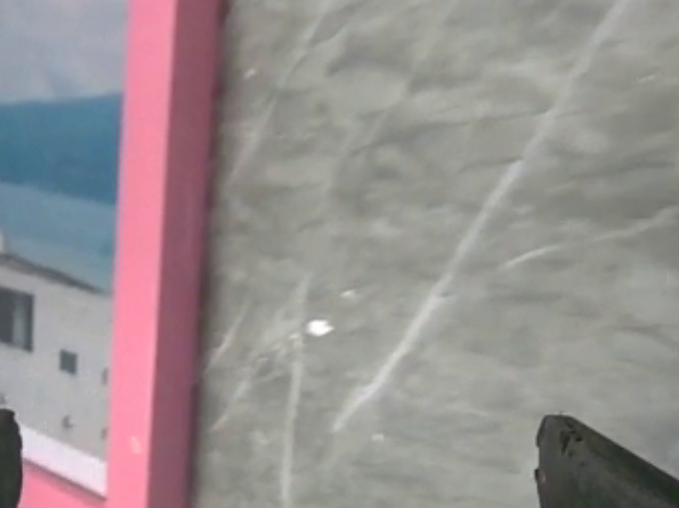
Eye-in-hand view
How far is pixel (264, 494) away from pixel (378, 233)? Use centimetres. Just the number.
10.0

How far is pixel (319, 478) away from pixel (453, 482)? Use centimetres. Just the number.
4.7

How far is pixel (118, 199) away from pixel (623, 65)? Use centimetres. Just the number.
16.7

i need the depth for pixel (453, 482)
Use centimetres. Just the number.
25.1

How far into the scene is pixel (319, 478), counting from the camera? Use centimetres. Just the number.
27.7

